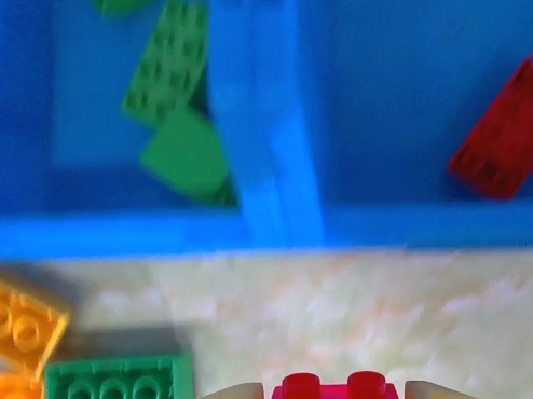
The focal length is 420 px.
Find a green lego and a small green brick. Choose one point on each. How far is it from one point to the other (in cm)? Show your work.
Green lego: pixel (97, 397), depth ≈ 19.6 cm
Small green brick: pixel (183, 156), depth ≈ 18.5 cm
Difference across the image ≈ 11.9 cm
Depth difference = 19.6 - 18.5 = 1.1 cm
Straight-line distance = √(difference across the image² + depth difference²) = √(11.9² + 1.1²) = 12.0 cm
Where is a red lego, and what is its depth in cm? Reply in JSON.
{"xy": [521, 125], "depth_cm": 18.6}
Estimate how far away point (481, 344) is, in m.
0.203
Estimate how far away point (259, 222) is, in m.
0.144
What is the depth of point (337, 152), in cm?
21.2
